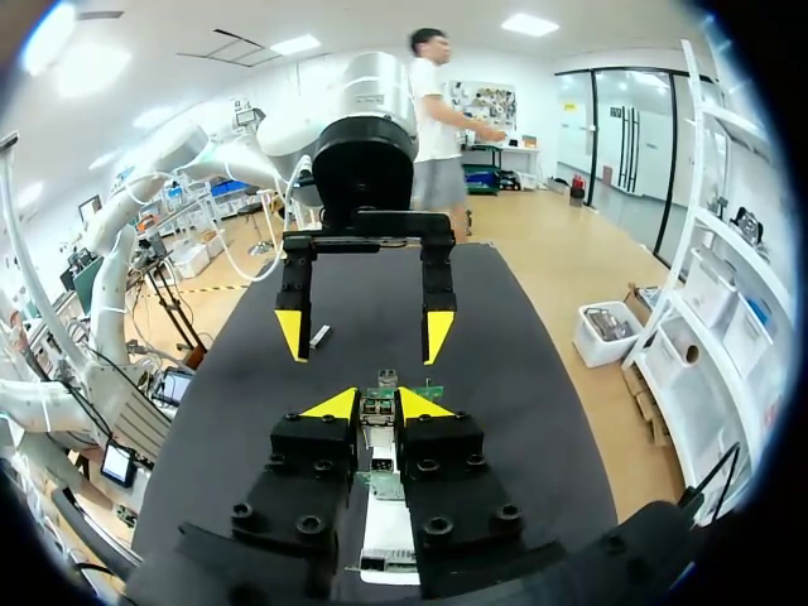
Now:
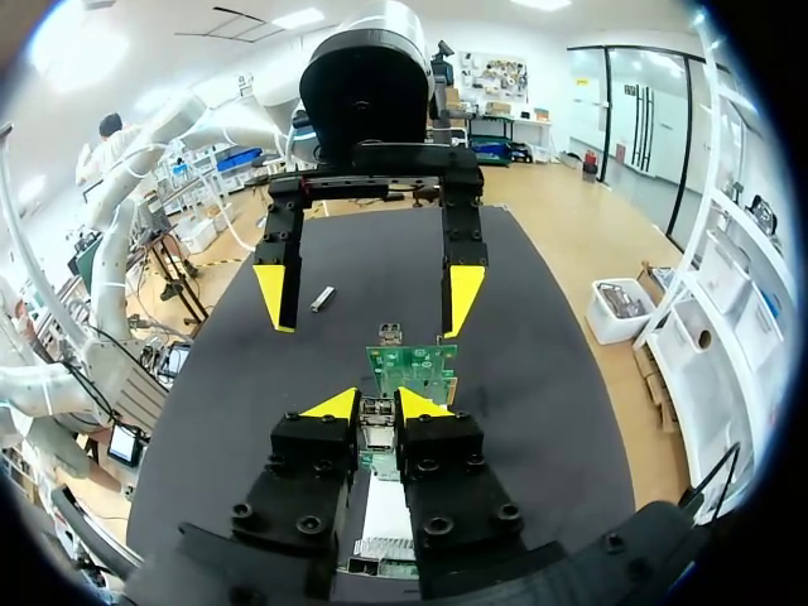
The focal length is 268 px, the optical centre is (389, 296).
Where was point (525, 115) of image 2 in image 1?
[513, 143]
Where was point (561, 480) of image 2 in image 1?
[543, 493]
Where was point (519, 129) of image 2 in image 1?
[507, 157]
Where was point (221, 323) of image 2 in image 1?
[223, 353]
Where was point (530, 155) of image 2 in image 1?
[518, 183]
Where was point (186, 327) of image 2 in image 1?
[178, 352]
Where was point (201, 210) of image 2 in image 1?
[194, 234]
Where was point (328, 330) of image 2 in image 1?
[326, 363]
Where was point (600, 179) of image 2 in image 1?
[587, 203]
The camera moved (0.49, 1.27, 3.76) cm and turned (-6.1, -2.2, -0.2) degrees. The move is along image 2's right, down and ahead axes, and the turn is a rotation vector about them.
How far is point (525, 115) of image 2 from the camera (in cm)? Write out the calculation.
Same point in image 1: (513, 143)
Lens distortion: too large to triangulate
Estimated depth ≈ 308.7 cm
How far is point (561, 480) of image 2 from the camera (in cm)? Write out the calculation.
Same point in image 1: (543, 493)
Lens distortion: too large to triangulate
Estimated depth ≈ 18.9 cm
